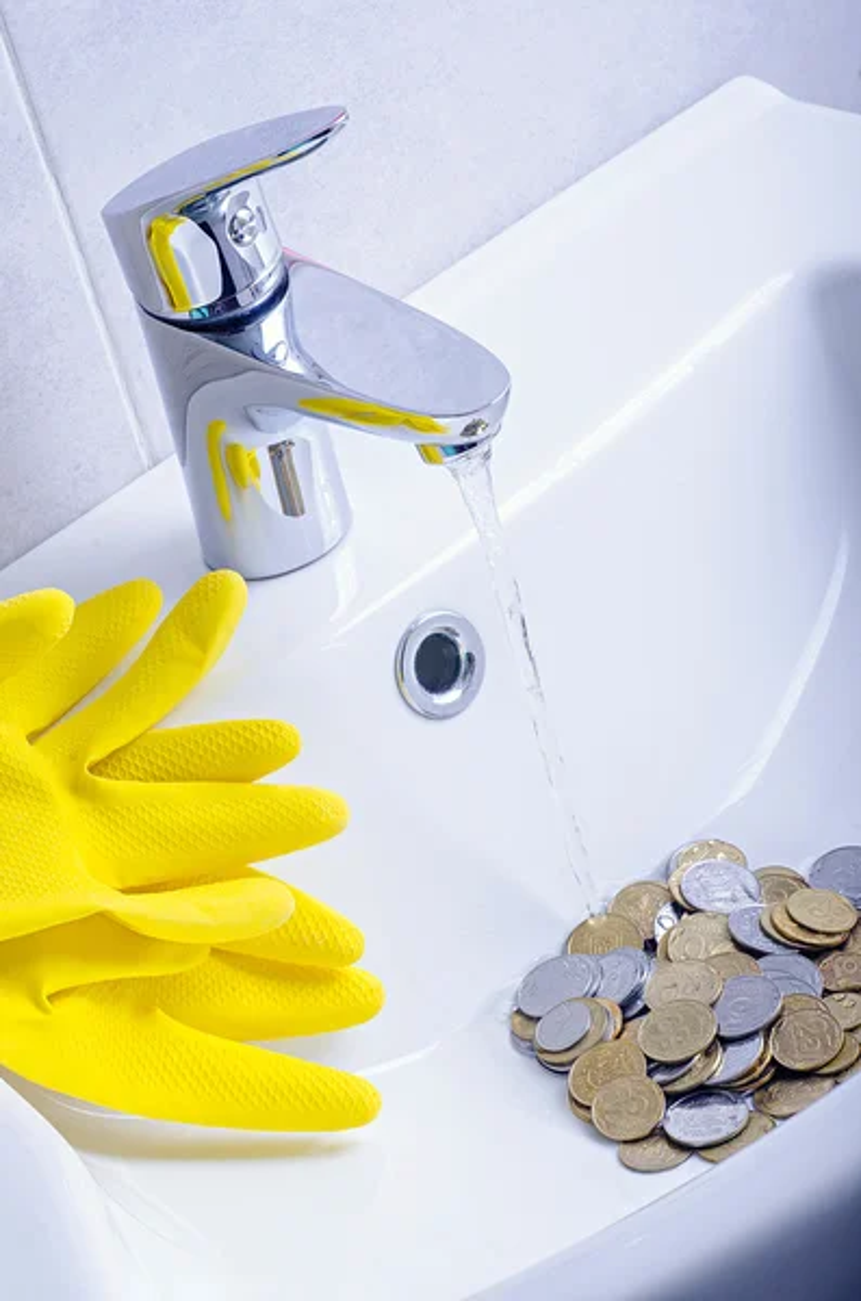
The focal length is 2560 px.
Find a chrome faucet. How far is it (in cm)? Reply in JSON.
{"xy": [280, 352], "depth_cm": 70.3}
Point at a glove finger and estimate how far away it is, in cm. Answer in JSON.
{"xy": [200, 827], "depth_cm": 68.6}
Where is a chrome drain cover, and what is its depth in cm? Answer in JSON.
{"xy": [439, 664], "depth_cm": 76.7}
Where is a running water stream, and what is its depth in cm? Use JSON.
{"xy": [523, 658], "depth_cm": 76.2}
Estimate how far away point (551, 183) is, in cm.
89.2
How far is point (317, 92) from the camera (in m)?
0.805
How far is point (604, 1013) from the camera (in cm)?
73.1
